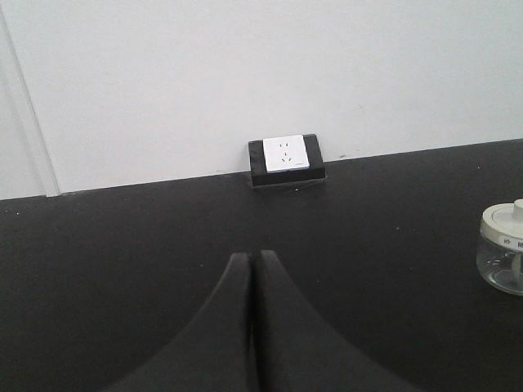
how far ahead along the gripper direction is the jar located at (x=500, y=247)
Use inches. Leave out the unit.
10.2
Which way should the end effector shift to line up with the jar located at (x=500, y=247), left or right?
right
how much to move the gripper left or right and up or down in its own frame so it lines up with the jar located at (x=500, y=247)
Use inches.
right: 10.3, down: 5.9
